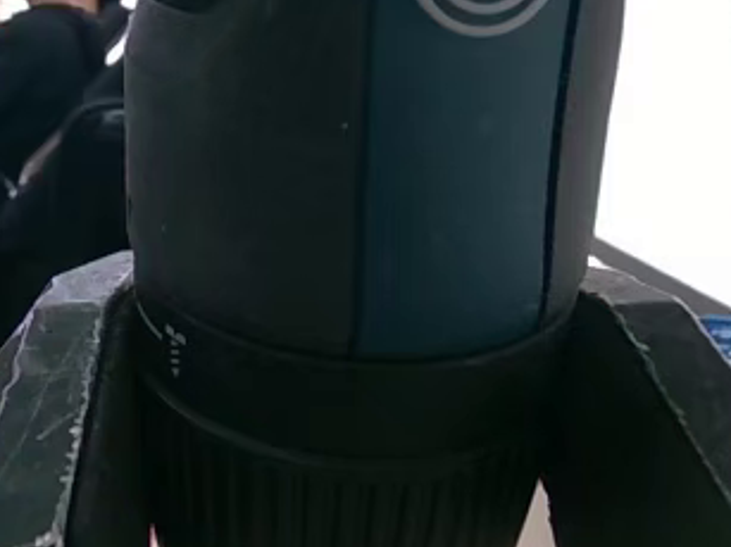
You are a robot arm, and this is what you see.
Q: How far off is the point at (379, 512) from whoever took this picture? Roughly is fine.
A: Its depth is about 8 cm.
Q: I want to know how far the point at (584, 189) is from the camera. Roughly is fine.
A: About 7 cm from the camera.
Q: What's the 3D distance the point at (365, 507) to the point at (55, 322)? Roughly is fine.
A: Straight line: 3 cm.
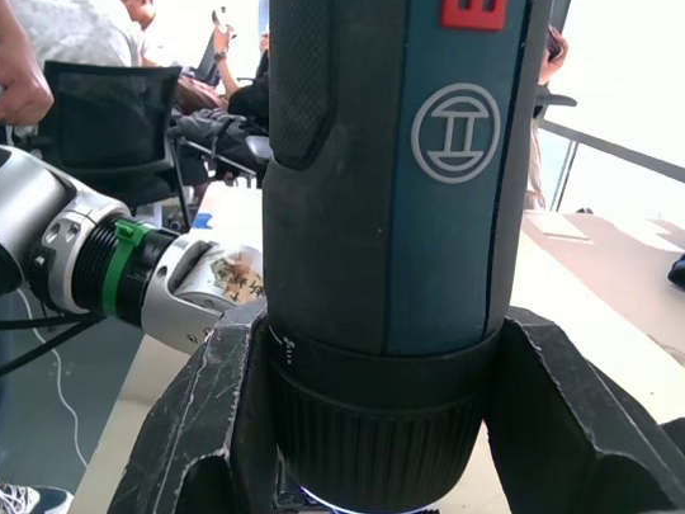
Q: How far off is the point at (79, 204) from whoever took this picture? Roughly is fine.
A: Its depth is about 27 cm.
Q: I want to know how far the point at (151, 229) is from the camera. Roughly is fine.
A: About 27 cm from the camera.
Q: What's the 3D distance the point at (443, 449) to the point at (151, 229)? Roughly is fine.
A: Straight line: 23 cm.
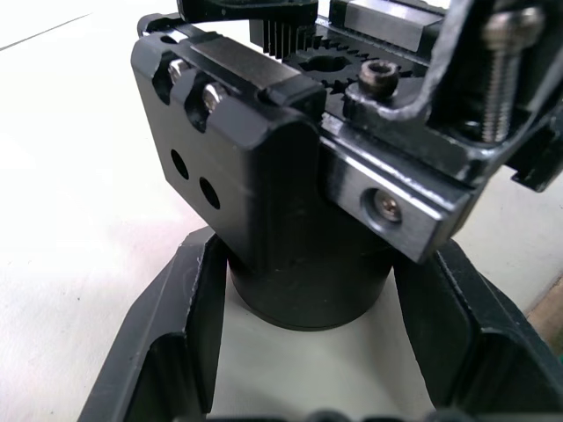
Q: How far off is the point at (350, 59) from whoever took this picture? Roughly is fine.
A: Its depth is about 7 cm.
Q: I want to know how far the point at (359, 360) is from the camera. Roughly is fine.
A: About 9 cm from the camera.
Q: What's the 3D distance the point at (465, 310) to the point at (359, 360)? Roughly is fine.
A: Straight line: 4 cm.
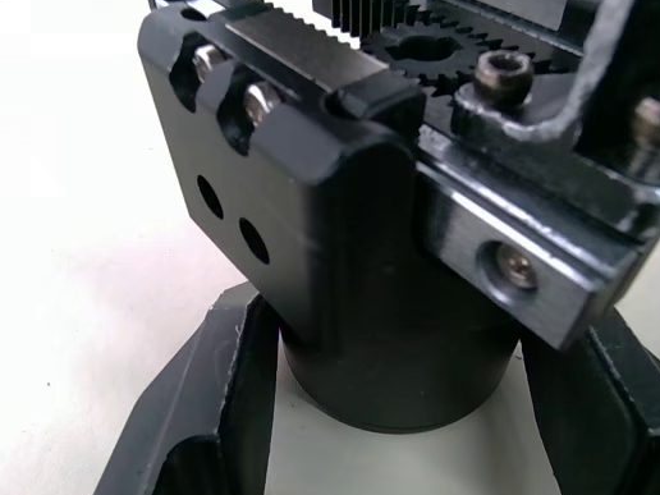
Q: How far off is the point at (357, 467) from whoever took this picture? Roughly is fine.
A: Its depth is about 9 cm.
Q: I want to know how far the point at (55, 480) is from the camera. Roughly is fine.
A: About 9 cm from the camera.
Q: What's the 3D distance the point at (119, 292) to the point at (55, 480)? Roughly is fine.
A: Straight line: 4 cm.
